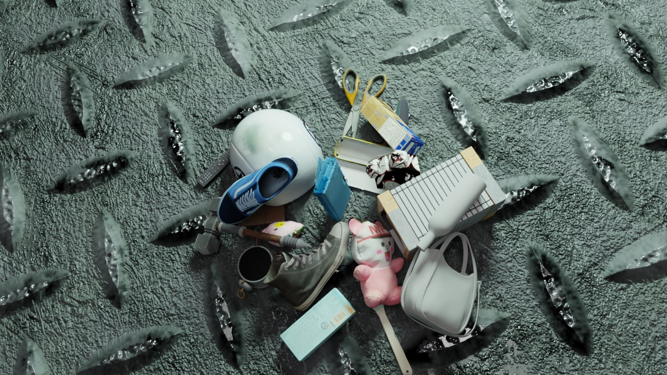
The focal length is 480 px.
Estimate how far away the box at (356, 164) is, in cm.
123.6
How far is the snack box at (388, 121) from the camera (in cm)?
120.5
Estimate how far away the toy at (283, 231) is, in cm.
119.3
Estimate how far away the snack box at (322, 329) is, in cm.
111.8
